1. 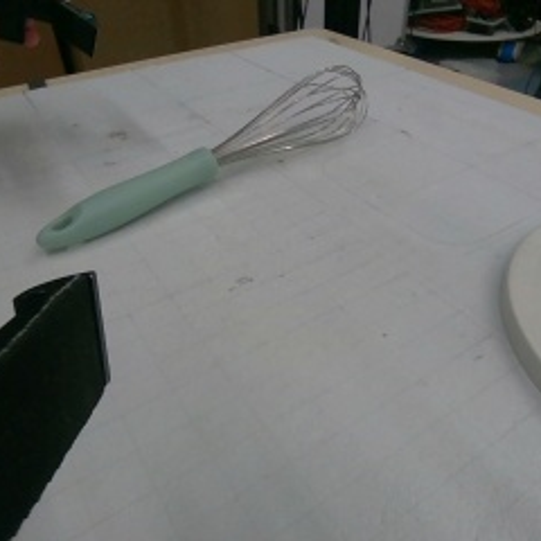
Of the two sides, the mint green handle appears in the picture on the left.
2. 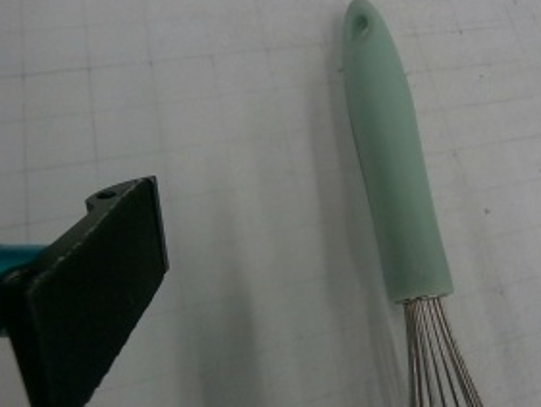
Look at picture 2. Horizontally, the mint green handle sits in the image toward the right.
